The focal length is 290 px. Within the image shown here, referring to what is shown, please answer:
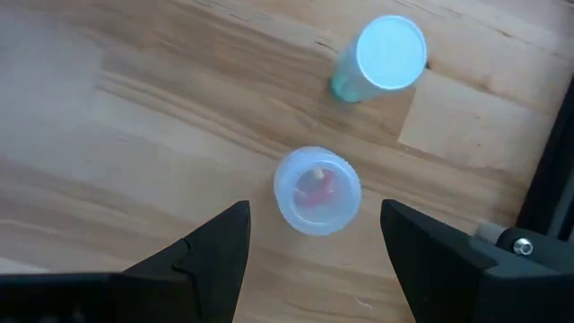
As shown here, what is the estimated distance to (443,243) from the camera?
70 mm

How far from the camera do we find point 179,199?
0.164 m

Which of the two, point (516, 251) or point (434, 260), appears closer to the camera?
point (434, 260)

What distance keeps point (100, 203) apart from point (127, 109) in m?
0.055

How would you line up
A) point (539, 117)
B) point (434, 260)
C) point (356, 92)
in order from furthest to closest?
point (539, 117) > point (356, 92) > point (434, 260)

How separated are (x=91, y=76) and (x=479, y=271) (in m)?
0.189

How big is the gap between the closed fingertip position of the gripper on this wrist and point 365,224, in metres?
0.074

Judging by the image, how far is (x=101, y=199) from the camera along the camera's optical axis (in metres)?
0.161

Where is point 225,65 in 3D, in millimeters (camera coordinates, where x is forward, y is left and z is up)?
(160, 37, 54)

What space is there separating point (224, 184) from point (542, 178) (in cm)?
18.5

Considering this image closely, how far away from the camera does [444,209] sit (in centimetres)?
17.5

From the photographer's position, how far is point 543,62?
0.564ft

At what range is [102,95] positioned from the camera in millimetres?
157

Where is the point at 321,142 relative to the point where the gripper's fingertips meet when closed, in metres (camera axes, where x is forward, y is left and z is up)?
(0.058, -0.006, 0.030)

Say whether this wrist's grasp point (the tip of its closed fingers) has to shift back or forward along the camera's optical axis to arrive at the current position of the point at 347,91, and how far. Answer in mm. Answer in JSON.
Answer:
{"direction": "forward", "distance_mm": 34}

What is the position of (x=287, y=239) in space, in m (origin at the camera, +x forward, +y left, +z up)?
(0.170, 0.003, -0.045)

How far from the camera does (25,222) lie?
0.523 feet

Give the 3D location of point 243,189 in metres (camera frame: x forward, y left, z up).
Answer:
(0.166, 0.028, -0.016)

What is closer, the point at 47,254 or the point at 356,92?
the point at 356,92

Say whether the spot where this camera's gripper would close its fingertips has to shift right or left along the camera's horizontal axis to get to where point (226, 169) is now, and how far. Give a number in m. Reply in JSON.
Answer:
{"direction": "left", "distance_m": 0.048}

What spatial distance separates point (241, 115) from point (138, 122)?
57 mm

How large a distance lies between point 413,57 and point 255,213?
113 millimetres

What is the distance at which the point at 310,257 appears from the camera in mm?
172

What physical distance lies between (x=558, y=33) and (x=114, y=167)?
26.9 cm

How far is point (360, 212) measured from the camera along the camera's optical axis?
172 millimetres

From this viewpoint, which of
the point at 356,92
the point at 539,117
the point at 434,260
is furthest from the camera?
the point at 539,117
